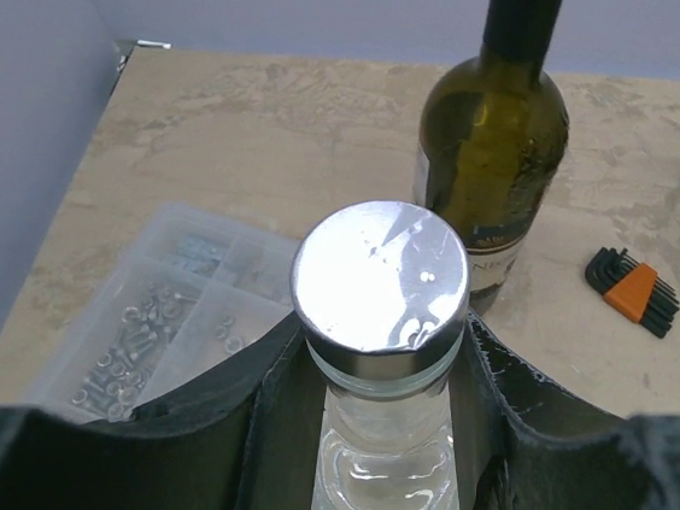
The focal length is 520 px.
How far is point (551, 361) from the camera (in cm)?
38.8
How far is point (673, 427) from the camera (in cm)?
3.3
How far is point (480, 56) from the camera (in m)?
0.224
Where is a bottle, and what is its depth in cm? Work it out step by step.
Position in the image: (493, 118)
Edge pixels: (438, 82), (566, 138)
Apparent size = √((566 - 438)² + (138 - 82)²) = 140 px
Actual size ≈ 6.7 cm
Depth = focal length × actual size / apparent size = 520 × 6.7 / 140 = 24.9 cm
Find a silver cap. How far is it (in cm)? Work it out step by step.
Position in the image: (379, 265)
Edge pixels: (380, 201), (380, 380)
Apparent size = 380 - 201 = 179 px
Actual size ≈ 3.6 cm
Depth = focal length × actual size / apparent size = 520 × 3.6 / 179 = 10.5 cm
